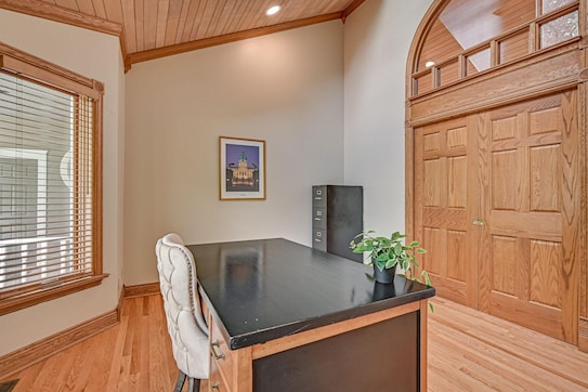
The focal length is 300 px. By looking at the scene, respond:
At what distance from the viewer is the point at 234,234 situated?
396cm

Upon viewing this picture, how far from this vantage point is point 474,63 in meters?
3.01

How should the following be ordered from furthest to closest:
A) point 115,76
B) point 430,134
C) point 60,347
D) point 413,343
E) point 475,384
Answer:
point 430,134, point 115,76, point 60,347, point 475,384, point 413,343

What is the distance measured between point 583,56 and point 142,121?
4.02 m

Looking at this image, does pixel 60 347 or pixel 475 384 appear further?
pixel 60 347

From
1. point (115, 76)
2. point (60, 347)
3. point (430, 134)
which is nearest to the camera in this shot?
point (60, 347)

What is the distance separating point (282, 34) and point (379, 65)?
1459 mm

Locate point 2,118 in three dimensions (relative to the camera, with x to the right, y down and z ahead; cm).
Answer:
(-186, -50, 199)

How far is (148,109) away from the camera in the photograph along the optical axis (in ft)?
11.4

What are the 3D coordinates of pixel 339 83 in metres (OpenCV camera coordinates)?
(0.72, -1.77, 4.78)

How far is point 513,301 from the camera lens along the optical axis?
8.60 ft

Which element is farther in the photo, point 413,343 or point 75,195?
point 75,195

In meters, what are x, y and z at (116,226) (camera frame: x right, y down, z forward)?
(-1.56, 0.27, 2.73)

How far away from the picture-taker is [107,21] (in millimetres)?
2526

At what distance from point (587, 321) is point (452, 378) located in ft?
3.80

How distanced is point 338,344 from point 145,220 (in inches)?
120

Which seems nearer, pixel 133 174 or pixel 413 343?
pixel 413 343

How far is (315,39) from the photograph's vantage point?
4.58 metres

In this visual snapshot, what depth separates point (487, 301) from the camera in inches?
111

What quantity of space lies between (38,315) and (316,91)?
13.2 ft

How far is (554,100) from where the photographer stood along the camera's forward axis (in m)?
2.34

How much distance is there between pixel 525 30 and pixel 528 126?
82 cm

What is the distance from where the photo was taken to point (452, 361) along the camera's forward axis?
2.05m
